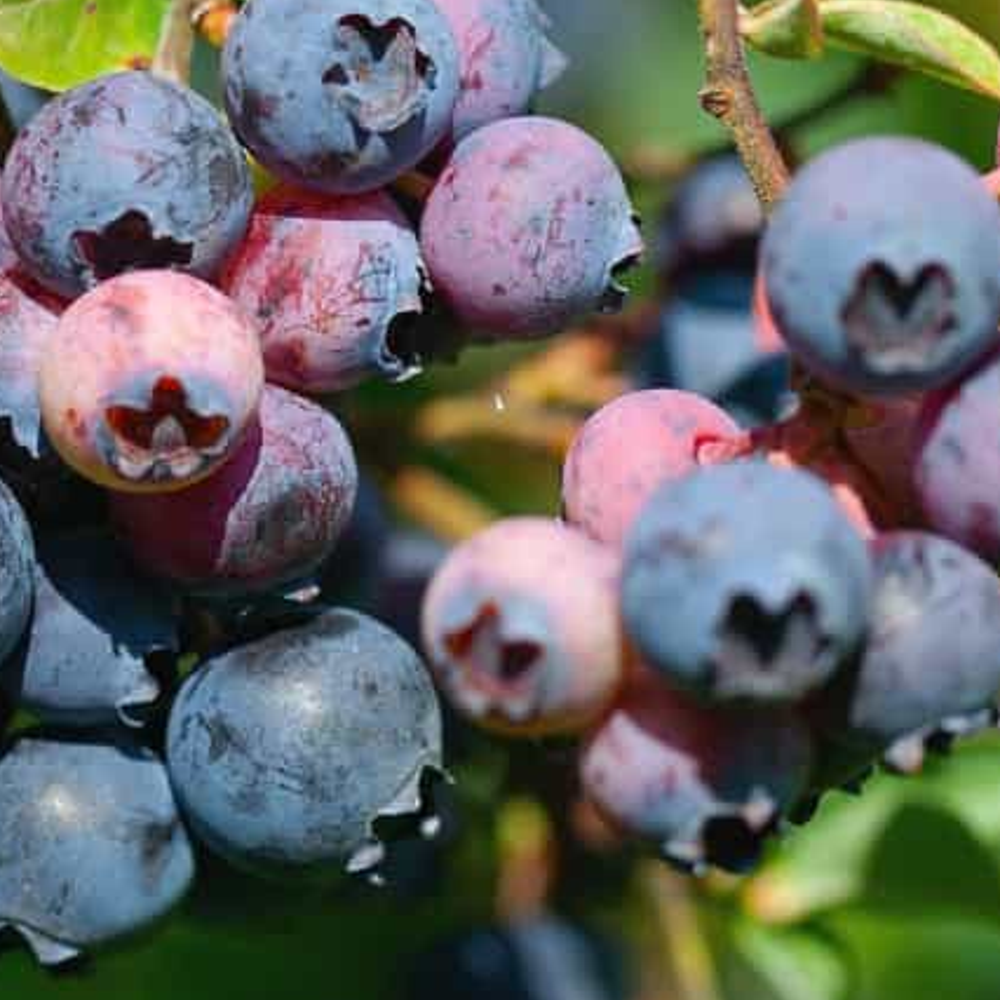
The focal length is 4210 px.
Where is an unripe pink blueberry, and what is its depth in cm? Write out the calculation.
Pixel: (252, 505)
Edge pixels: (142, 569), (353, 447)
Span in pixels = sqrt((353 - 142)**2 + (569 - 447)**2) = 244 px
Real span ~ 1.2 cm
Depth = focal length * real span / span in pixels = 4210 * 1.2 / 244 = 20.7 cm
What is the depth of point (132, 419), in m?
0.199
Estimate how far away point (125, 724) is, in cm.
21.7
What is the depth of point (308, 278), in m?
0.208
